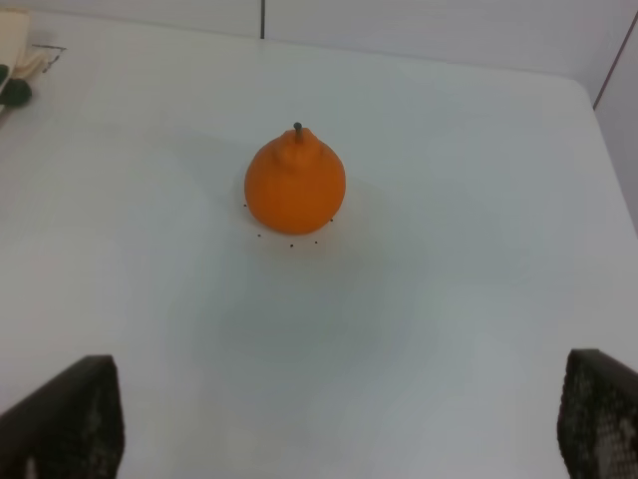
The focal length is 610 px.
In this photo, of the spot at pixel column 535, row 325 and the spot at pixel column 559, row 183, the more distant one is the spot at pixel column 559, row 183.
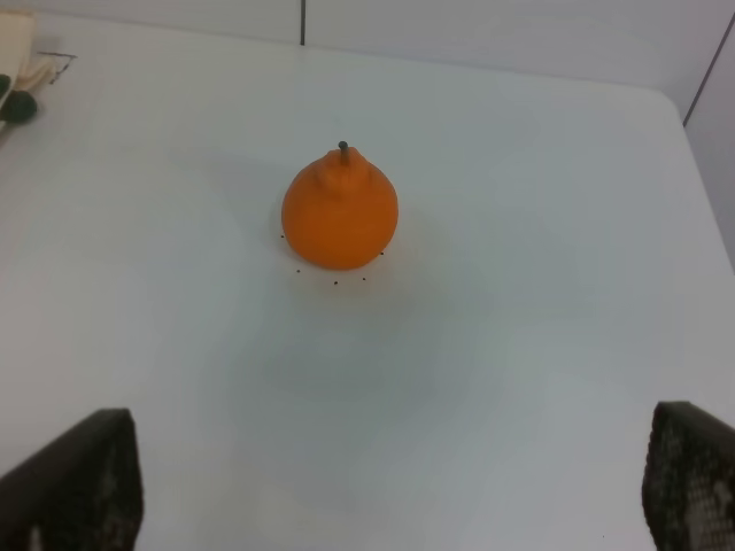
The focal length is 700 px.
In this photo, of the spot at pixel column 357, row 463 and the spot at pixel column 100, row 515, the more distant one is the spot at pixel column 357, row 463.
